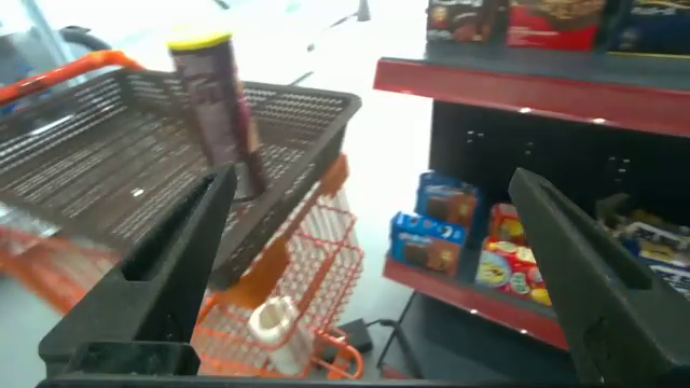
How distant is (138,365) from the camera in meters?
0.07

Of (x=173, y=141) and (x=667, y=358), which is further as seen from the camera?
(x=173, y=141)

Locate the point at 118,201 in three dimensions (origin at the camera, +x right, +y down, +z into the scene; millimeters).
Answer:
(-299, 3, 465)

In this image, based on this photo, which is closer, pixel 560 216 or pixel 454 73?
pixel 560 216

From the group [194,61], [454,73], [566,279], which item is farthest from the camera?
[454,73]

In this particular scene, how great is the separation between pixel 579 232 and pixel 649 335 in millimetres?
33

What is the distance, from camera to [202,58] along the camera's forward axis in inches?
11.66

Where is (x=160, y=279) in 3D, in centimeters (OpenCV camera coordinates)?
(-4.1, 1.8, 7.8)

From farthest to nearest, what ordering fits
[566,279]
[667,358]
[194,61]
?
[194,61]
[566,279]
[667,358]

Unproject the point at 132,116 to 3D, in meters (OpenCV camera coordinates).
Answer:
(-0.355, -0.137, 0.588)

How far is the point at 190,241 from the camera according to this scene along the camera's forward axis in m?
0.09

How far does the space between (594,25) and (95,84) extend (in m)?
0.71

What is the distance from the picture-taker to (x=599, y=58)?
386 millimetres

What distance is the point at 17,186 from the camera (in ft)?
1.63

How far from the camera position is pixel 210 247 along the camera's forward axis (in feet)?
0.34

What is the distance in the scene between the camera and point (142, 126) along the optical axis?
57.0 cm

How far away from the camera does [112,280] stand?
0.255 ft

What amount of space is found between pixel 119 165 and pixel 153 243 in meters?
0.51

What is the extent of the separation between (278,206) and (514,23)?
13.79 inches

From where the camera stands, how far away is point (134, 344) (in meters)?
0.07

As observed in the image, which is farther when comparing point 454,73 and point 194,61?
point 454,73

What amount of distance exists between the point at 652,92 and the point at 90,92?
75.6cm

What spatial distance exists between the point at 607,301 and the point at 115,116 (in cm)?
70.0
